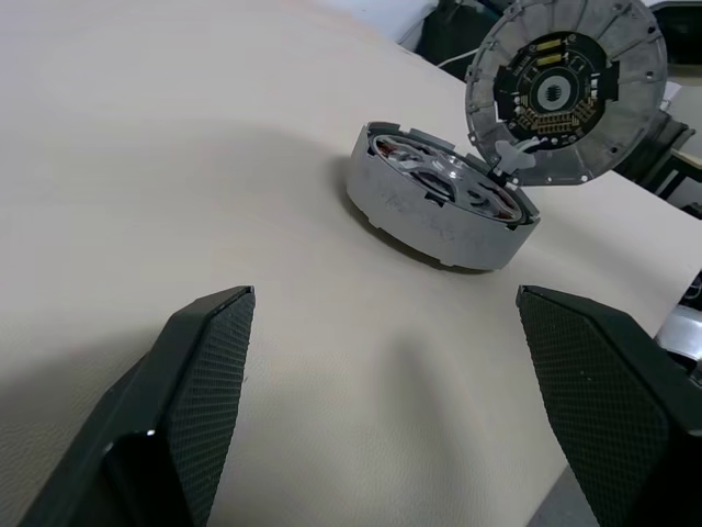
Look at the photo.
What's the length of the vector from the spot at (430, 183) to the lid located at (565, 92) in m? 0.07 m
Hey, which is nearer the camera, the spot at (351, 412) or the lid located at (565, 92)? the spot at (351, 412)
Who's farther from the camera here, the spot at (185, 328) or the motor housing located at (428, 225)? the motor housing located at (428, 225)
